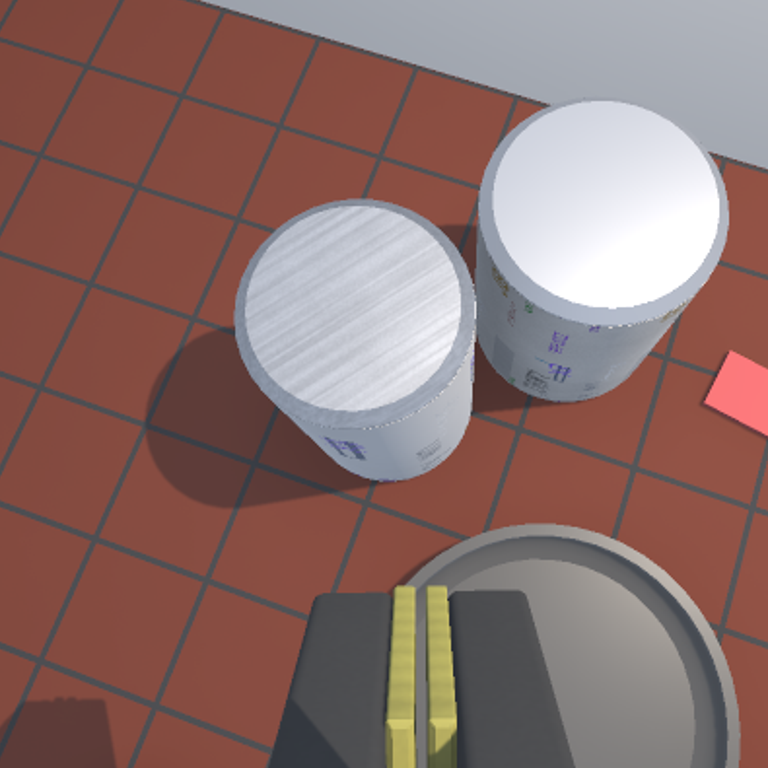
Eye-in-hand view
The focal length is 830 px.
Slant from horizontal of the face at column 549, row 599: 0 deg
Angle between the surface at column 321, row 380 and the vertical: 90 deg
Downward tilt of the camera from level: 75 deg
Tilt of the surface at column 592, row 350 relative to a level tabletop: 90 deg
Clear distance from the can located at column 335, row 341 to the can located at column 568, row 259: 10 millimetres
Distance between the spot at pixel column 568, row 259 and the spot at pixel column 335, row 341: 71 millimetres
